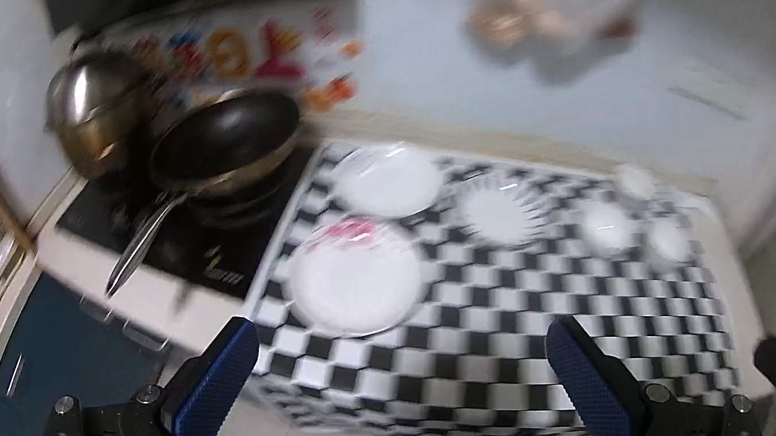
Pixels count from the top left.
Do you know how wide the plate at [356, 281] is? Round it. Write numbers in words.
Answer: Twenty-two centimetres.
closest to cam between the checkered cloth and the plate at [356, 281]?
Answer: The checkered cloth.
